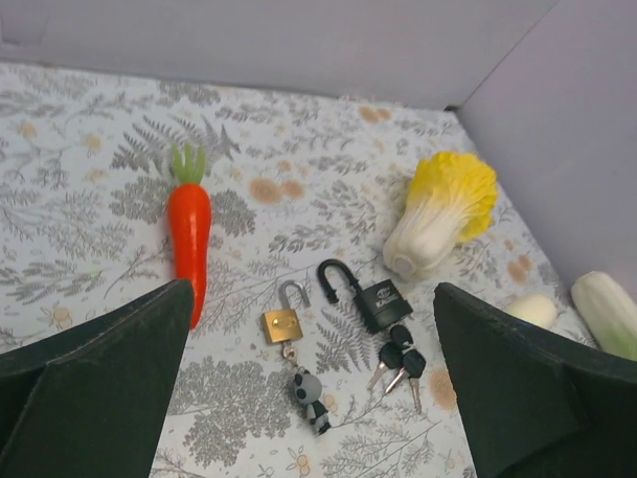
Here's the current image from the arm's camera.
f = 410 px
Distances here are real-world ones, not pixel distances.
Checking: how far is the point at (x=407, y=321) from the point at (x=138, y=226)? Looks like 32.2 centimetres.
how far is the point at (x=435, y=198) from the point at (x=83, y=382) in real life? The distance is about 50.1 centimetres.
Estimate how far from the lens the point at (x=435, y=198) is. The depth is 53.3 centimetres.
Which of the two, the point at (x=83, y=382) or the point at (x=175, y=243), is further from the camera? The point at (x=175, y=243) is deeper.
